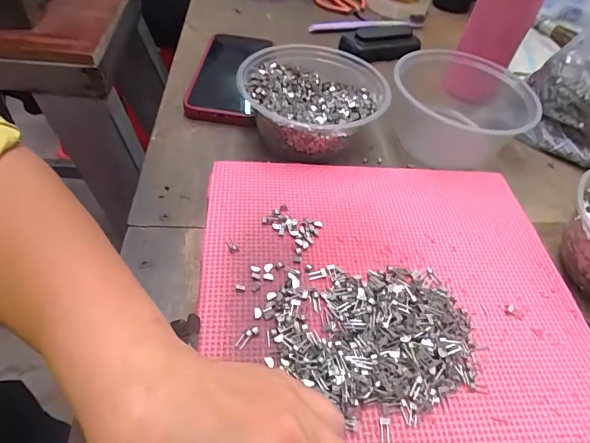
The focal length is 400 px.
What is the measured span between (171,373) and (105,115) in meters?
0.538

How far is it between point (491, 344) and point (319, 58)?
0.305 m

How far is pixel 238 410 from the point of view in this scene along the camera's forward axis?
0.510ft

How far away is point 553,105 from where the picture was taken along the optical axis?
0.415 metres

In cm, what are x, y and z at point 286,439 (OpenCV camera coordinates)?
(-0.3, 8.1, 14.9)

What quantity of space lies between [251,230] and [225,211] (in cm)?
2.8

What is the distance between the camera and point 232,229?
0.300m

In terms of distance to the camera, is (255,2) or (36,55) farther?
(255,2)

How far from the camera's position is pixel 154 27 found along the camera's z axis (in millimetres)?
789

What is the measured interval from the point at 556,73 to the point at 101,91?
576 millimetres

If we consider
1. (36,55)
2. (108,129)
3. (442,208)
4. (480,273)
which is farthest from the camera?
(108,129)

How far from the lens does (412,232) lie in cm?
31.8

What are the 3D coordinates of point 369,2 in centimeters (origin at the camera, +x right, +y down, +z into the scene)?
(12.2, -35.6, 65.3)

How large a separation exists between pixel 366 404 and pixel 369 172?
201 mm

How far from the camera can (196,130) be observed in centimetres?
39.6

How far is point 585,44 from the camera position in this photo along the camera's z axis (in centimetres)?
42.1

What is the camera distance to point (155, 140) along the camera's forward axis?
37.8 cm

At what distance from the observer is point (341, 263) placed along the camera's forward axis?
0.292 metres

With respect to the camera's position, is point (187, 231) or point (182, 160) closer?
point (187, 231)

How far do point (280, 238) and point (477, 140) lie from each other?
0.804 ft

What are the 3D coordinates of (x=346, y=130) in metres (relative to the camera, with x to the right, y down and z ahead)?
(0.044, -0.078, 0.343)

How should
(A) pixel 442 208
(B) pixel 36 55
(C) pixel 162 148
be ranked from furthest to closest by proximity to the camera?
(B) pixel 36 55 → (C) pixel 162 148 → (A) pixel 442 208

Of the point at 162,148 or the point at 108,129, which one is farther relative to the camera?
the point at 108,129
